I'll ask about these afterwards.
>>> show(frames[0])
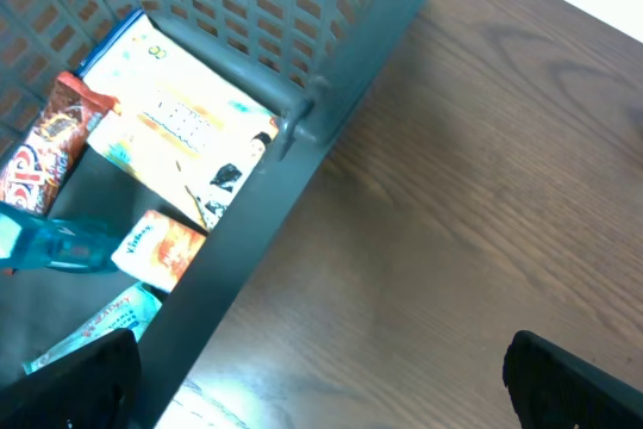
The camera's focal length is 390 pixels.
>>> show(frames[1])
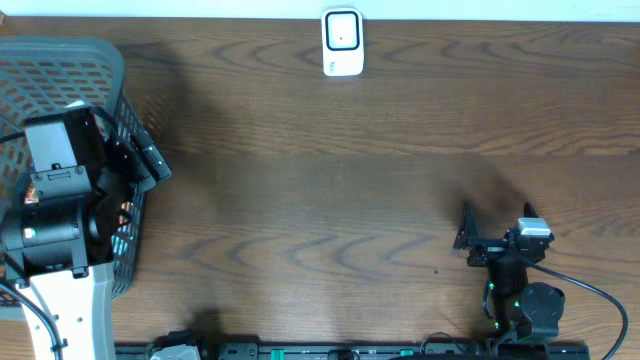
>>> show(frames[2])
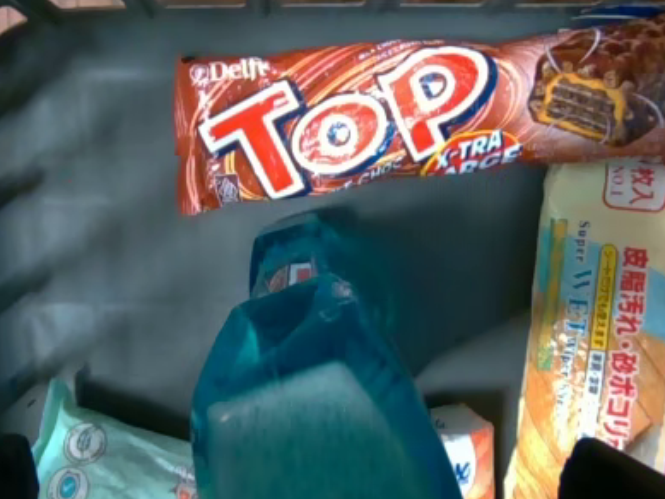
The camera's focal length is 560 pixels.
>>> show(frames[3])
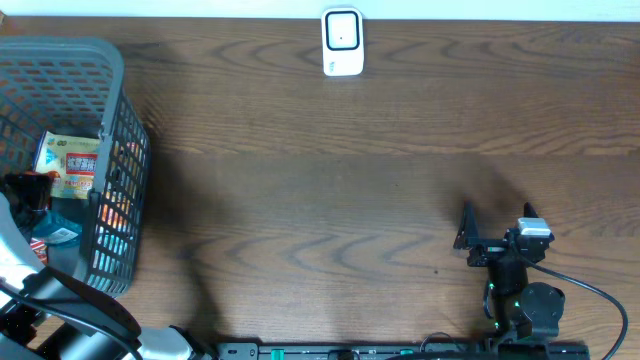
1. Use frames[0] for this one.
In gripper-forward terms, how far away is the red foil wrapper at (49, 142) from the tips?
25.7 centimeters.
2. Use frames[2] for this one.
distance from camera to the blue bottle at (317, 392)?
7.3 centimeters.
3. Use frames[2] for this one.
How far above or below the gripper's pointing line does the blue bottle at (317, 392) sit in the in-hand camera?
2.6 centimeters up.
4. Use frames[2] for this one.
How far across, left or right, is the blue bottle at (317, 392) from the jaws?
0.4 centimeters right.
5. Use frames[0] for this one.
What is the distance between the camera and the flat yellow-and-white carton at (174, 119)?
34.3 centimeters.
